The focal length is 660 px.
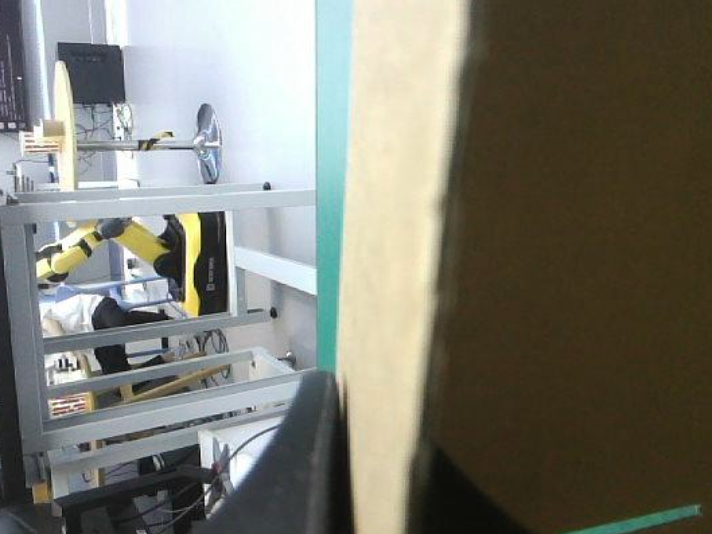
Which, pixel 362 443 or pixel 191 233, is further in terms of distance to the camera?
pixel 191 233

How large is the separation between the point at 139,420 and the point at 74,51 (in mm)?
3569

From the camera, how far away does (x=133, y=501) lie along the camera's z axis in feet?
4.83

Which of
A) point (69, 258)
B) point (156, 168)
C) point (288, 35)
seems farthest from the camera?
point (156, 168)

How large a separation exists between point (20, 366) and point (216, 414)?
1.929 ft

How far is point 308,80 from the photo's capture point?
225.6 cm

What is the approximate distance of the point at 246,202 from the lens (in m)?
1.75

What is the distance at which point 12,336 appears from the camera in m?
1.39

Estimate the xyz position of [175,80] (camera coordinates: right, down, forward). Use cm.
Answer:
(-98.8, -102.8, 361.0)

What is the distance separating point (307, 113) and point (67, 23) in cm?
303.6

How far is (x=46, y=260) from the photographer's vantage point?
2.91 metres

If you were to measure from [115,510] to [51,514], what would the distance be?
12.5 centimetres

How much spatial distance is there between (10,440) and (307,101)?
1.41 m

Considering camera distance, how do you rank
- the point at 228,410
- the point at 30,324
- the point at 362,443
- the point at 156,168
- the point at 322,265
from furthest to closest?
the point at 156,168 > the point at 228,410 > the point at 30,324 > the point at 322,265 > the point at 362,443

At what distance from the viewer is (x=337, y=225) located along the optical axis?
1.789ft

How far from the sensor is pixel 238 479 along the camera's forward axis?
5.017 ft

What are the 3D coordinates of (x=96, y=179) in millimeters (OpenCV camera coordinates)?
(-1738, -587, 4422)

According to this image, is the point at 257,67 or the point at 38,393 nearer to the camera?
the point at 38,393

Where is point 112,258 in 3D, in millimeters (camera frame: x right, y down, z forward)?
(-1519, -51, 4133)

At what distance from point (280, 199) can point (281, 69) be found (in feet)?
2.70

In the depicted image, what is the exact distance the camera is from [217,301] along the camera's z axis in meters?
3.13

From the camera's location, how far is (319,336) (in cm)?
60.2

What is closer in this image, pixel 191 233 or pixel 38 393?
pixel 38 393
